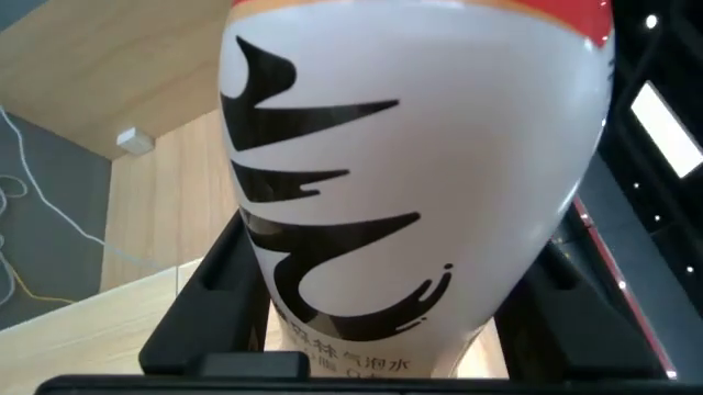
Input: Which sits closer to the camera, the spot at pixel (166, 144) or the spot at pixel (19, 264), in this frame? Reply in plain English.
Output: The spot at pixel (19, 264), it seems.
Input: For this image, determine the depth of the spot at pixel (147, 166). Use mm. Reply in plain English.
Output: 1157 millimeters, roughly.
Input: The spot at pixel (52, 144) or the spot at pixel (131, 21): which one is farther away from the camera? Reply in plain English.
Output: The spot at pixel (52, 144) is deeper.
